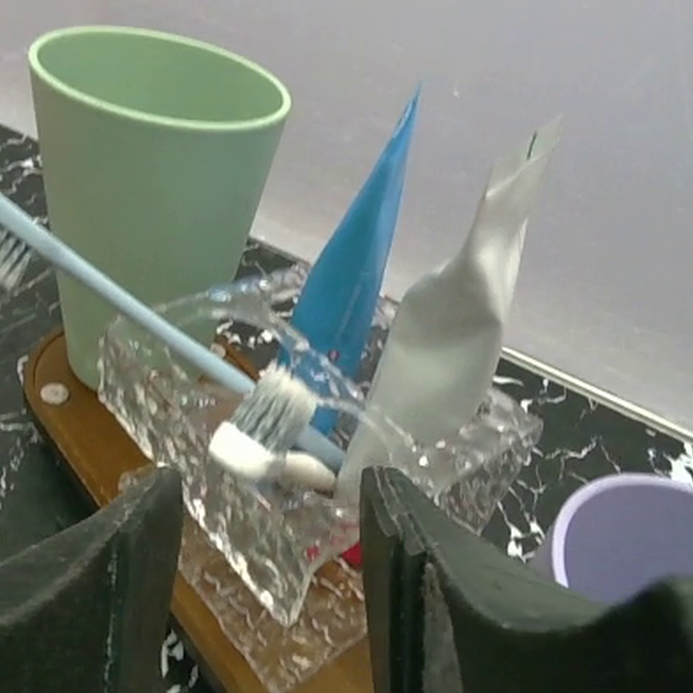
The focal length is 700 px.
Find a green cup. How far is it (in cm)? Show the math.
Pixel: (157, 164)
Endpoints: (37, 127), (258, 201)
Apparent span = √((258 − 37)² + (201 − 127)²) = 233 px
Real span ≈ 7.5 cm
Distance = focal length × real span / apparent span = 700 × 7.5 / 233 = 22.5 cm
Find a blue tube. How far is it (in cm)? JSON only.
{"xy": [360, 253], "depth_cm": 20.2}
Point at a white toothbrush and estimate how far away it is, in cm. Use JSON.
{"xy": [265, 443], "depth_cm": 18.4}
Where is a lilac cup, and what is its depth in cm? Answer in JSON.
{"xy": [651, 535], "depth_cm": 17.1}
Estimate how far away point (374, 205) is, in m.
0.194
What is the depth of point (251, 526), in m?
0.174
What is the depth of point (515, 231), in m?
0.169
